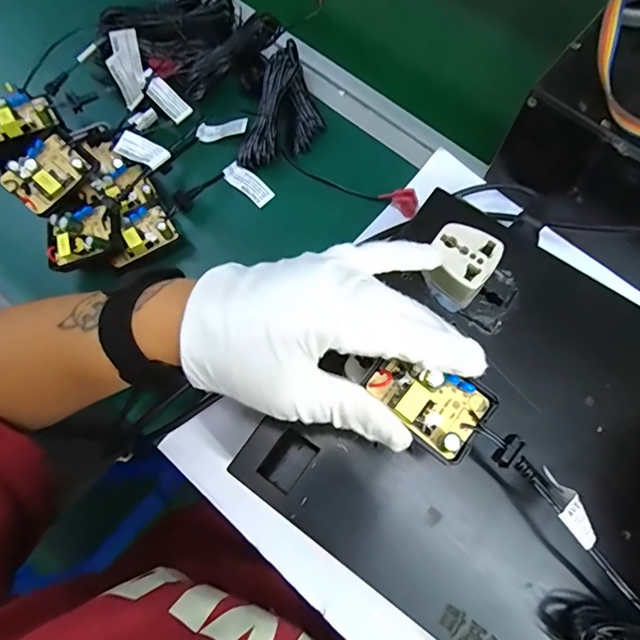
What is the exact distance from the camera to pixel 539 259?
53.9cm

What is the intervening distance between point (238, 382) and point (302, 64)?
31.4 cm

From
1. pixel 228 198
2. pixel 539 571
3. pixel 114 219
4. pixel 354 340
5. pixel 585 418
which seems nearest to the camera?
pixel 354 340

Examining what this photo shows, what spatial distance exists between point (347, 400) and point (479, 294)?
4.99 inches

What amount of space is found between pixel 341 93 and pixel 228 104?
0.336 ft

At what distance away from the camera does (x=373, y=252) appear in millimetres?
255

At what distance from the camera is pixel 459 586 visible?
0.24 meters

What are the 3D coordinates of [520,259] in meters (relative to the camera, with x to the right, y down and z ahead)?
(0.240, -0.072, 0.543)

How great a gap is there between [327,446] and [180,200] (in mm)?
218

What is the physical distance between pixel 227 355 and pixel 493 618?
0.19 meters

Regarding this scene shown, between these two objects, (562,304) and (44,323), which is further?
(562,304)

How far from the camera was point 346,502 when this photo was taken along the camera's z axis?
10.26 inches

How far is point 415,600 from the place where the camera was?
0.802 ft

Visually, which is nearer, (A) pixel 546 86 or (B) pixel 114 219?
(A) pixel 546 86

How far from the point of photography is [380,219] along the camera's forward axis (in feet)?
1.22

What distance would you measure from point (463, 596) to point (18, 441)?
247 millimetres

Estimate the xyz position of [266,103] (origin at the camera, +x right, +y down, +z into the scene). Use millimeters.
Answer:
(-44, -176, 372)

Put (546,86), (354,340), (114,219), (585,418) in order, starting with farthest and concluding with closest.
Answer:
(585,418), (114,219), (546,86), (354,340)

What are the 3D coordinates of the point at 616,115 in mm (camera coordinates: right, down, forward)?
(178, -122, 265)

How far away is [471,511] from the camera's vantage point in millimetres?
256

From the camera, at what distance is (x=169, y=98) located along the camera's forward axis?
38.3cm

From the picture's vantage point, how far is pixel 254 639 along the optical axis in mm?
254

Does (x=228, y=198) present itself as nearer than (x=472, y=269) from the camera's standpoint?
No
